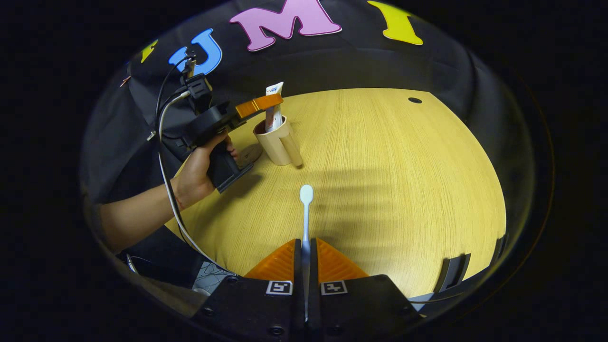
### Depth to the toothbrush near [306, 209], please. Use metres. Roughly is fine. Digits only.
0.16

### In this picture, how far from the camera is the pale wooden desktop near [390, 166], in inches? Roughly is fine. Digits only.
10

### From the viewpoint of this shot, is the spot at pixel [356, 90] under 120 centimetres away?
Yes

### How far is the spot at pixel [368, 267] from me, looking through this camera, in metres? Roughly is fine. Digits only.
0.17

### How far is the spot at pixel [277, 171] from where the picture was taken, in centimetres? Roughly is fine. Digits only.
35

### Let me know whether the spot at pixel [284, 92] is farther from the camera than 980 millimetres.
No

